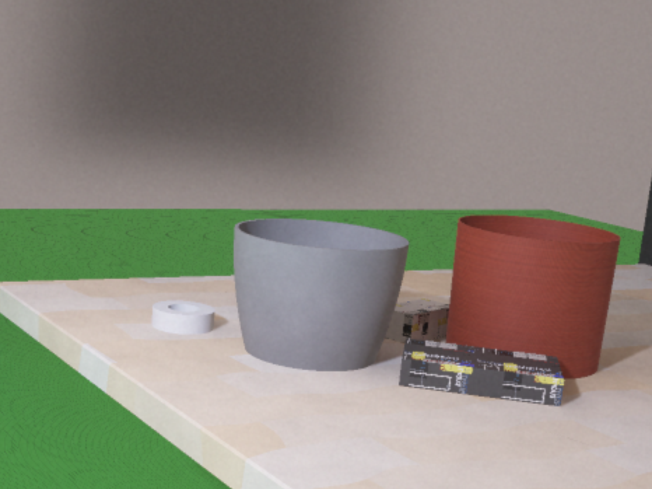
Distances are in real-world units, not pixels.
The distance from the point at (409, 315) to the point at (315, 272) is 0.191 meters.
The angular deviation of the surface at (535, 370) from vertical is 88 deg.
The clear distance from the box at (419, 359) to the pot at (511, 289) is 0.005 meters.
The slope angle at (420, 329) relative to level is 90 deg.
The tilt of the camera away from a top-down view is 81 deg.
